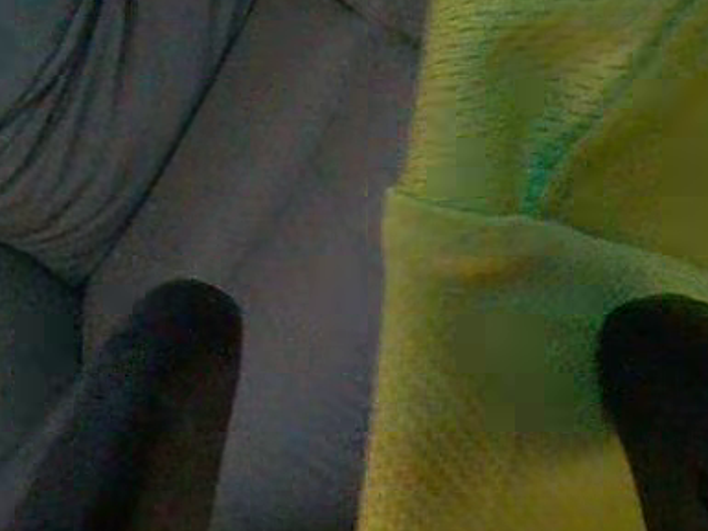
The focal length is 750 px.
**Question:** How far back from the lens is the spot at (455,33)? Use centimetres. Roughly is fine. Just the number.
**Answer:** 9

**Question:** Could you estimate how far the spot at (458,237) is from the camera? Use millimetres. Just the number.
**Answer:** 87

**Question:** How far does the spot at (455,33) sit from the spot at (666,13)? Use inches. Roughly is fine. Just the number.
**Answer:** 1

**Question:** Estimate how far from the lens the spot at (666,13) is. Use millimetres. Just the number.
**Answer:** 82

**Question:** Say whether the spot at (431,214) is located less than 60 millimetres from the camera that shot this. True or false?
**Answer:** false

